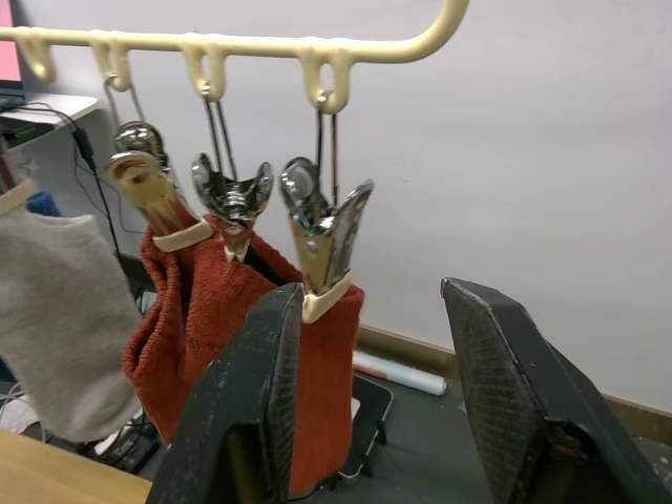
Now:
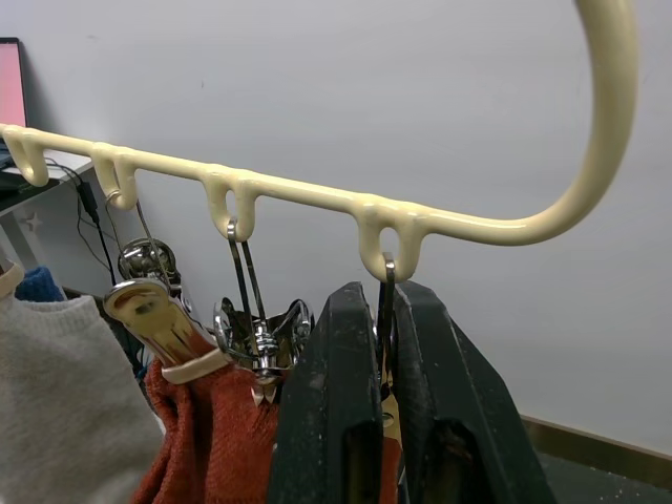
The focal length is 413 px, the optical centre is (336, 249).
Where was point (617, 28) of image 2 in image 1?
out of view
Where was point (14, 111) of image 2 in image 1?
[5, 53]
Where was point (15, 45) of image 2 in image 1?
out of view
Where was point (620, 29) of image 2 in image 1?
out of view
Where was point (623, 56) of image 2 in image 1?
out of view
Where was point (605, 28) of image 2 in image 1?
out of view
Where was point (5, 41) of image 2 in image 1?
out of view
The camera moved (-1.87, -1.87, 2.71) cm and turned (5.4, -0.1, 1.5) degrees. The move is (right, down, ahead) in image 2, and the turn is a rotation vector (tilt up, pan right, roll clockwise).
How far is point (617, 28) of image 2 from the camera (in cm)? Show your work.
Same point in image 1: out of view, so can't triangulate
Estimated depth ≈ 6.6 cm
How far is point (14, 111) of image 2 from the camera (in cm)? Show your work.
Same point in image 1: (5, 53)
Lens distortion: too large to triangulate
Estimated depth ≈ 88.3 cm
